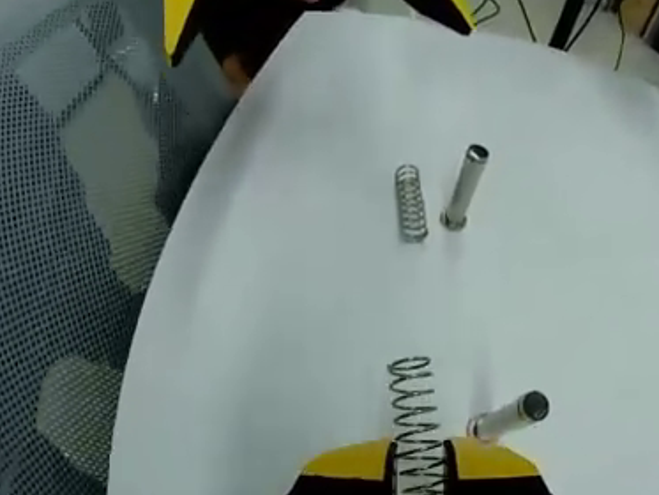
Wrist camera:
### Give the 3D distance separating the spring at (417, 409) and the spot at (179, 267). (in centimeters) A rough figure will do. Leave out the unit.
15

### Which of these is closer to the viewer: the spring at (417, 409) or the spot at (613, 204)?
spring at (417, 409)

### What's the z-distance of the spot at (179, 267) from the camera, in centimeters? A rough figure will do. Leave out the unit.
21

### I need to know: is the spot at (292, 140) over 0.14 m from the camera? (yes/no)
Yes

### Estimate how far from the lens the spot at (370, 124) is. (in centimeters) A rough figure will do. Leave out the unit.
28

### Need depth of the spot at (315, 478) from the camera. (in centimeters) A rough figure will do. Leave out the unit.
8

